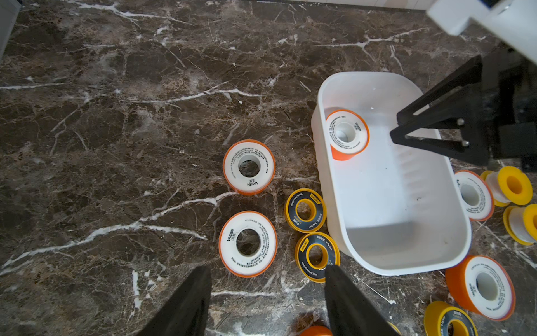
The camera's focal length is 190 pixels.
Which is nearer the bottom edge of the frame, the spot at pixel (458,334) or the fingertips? the spot at pixel (458,334)
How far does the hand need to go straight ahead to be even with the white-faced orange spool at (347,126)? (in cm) approximately 22.8 centimetres
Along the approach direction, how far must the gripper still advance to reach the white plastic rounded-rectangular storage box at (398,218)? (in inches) approximately 6.2 inches
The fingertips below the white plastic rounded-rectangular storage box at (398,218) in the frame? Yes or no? yes
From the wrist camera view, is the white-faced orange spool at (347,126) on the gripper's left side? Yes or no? no
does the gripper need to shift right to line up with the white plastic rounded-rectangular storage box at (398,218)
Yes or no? yes
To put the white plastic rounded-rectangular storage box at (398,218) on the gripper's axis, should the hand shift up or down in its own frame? down
